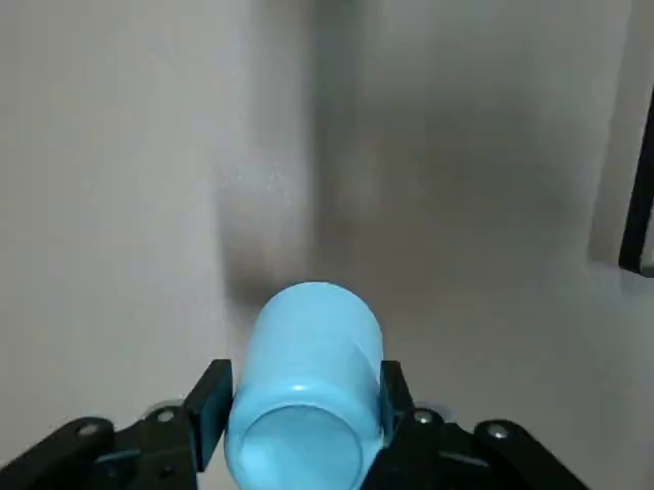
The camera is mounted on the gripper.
| camera proximity the light blue cup near column 305, row 393 vs the point at column 543, row 438 | The light blue cup near column 305, row 393. |
| the point at column 485, row 150 depth estimate | 191 millimeters. |
| the point at column 530, row 350 camera distance | 210 millimeters. |
| the point at column 416, row 41 camera range | 182 millimeters. |
| the point at column 293, row 191 distance from viewpoint | 198 millimeters. |
| the point at column 321, row 27 range from camera | 183 millimeters. |
